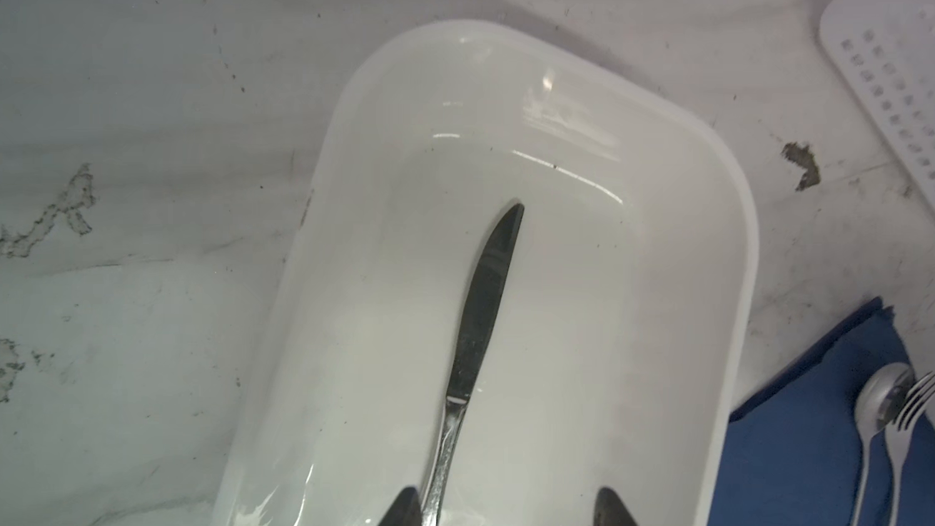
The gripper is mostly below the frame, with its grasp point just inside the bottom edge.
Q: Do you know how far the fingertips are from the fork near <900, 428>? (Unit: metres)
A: Around 0.312 m
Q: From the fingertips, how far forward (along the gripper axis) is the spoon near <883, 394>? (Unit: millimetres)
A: Around 133 mm
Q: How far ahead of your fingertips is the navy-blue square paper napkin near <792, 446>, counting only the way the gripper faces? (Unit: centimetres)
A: Around 11.7 cm
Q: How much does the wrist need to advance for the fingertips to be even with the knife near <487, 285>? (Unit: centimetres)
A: Around 12.0 cm
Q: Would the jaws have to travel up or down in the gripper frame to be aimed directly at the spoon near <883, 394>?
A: Down
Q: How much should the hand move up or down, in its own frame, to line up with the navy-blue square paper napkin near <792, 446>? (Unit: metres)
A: Down: 0.110 m
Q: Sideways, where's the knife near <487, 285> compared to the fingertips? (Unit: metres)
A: Left: 0.010 m
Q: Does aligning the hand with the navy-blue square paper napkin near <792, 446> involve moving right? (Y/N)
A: Y
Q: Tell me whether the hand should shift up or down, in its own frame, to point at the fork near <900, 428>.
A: Down
